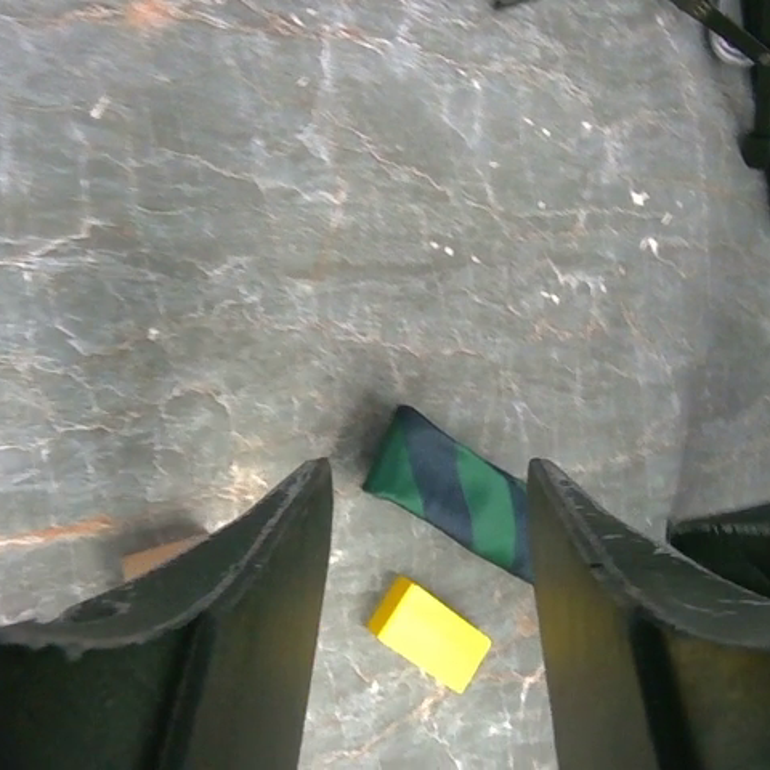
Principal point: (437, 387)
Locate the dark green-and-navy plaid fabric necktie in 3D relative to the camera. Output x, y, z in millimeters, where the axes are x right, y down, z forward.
[-3, 32, 258]
